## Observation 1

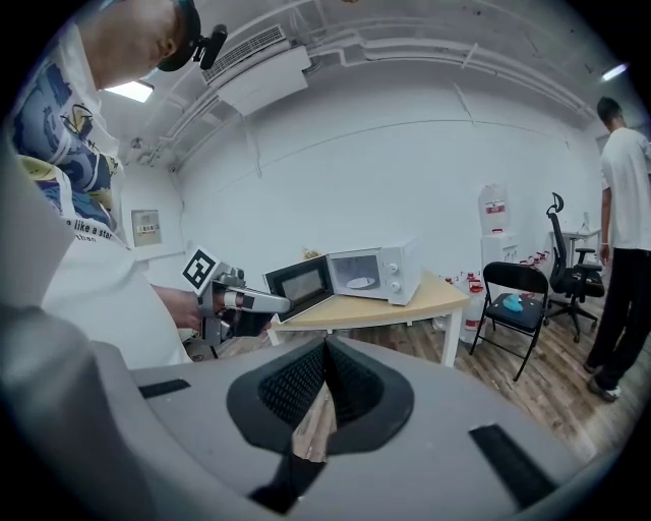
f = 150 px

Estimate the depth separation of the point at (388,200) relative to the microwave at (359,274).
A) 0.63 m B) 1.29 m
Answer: A)
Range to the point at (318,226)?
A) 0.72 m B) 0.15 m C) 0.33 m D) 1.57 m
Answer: D)
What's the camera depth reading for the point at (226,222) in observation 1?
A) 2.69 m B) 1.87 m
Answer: B)
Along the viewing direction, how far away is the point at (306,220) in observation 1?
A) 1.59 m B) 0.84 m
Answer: A)
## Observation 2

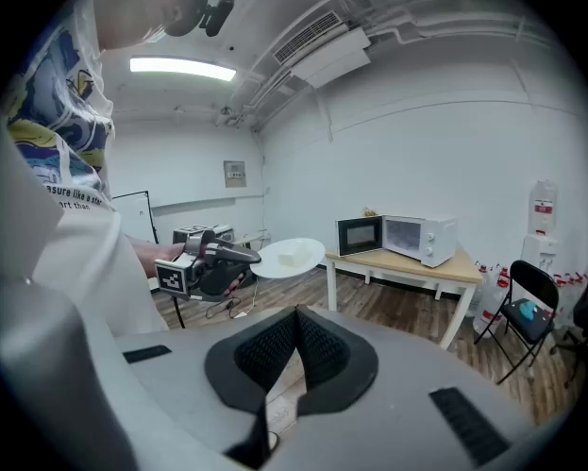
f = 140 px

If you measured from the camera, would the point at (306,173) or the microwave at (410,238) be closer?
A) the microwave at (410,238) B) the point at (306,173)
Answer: A)
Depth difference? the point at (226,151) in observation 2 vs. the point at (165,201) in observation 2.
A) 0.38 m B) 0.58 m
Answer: B)
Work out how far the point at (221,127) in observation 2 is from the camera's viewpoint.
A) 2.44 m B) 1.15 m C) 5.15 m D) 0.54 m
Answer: A)
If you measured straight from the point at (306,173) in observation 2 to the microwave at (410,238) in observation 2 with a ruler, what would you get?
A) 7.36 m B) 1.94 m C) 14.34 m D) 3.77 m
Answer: B)
